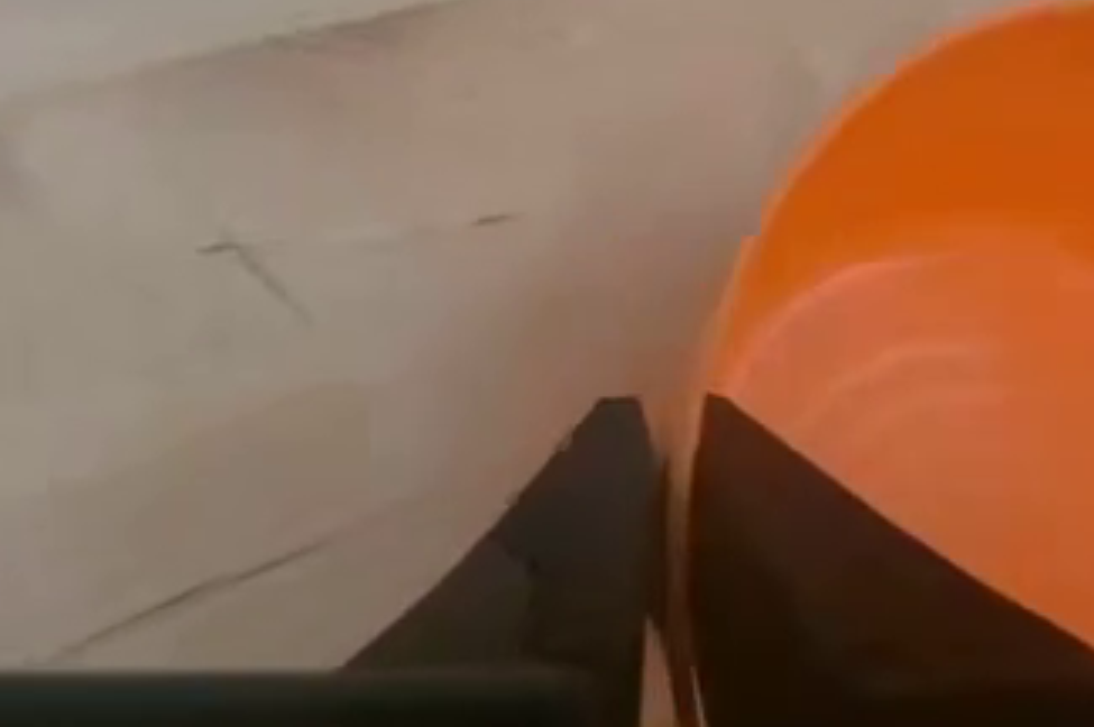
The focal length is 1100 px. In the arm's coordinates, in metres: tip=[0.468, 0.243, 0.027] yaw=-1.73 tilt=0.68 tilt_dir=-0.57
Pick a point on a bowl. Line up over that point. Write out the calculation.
Bowl: pixel (1028, 419)
Going straight down, the gripper lands at: (574, 467)
Gap right in the picture ≈ 0.057 m
Gap up in the picture ≈ 0.006 m
Picture right, in the arm's axes = (cos(yaw), sin(yaw)) = (cos(-1.73), sin(-1.73)) = (-0.159, -0.987)
Picture up, in the arm's axes = (-sin(yaw), cos(yaw)) = (0.987, -0.159)
Move = gap right × picture right + gap up × picture up = 0.057 × (-0.159, -0.987) + 0.006 × (0.987, -0.159) = (-0.003, -0.057) m
Target = tip + move = (0.468, 0.243) + (-0.003, -0.057) = (0.465, 0.186) m
Length of the move = √((-0.003)² + (-0.057)²) = 0.057 m
Lined up already (within 0.02 m)? 0.057 ≥ 0.02, so no
